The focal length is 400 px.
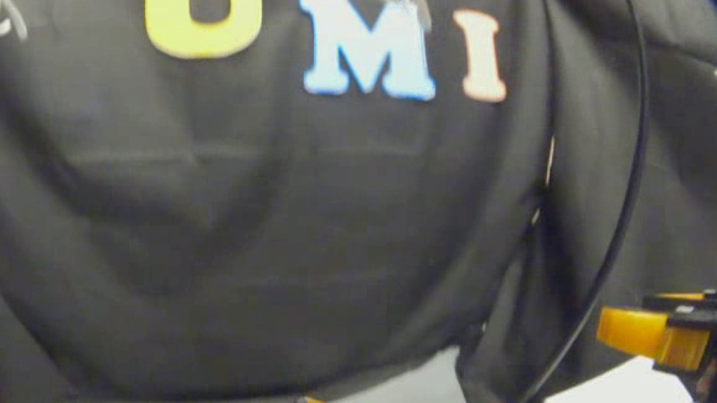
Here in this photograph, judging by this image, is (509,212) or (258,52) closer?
(258,52)

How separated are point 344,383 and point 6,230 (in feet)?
3.953

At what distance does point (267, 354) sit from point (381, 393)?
1.600ft

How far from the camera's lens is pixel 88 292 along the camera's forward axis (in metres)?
0.811

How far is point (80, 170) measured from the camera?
74.5cm

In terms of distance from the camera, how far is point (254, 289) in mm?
994

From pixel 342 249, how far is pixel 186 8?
2.645ft

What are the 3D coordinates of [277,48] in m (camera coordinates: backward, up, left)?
(-0.899, 0.424, 0.168)

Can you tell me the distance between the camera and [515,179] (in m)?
1.137

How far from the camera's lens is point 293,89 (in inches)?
36.35

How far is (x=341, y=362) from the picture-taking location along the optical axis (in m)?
1.191

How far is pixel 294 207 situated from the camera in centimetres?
97.4

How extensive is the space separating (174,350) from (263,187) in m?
0.585

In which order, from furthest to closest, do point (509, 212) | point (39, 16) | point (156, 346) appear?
point (509, 212), point (156, 346), point (39, 16)

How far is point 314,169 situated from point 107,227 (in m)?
0.538

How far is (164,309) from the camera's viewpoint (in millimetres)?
909

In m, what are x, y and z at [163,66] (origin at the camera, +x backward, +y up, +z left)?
(-0.803, 0.375, 0.429)

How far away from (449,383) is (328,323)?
64.9 centimetres

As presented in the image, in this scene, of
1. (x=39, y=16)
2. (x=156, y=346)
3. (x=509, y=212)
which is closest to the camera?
(x=39, y=16)

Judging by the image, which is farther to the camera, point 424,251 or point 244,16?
point 424,251

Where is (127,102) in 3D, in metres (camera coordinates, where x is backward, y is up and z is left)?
(-0.780, 0.277, 0.515)

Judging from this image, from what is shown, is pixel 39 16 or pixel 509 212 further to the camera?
pixel 509 212

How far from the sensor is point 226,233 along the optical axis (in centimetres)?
93.1
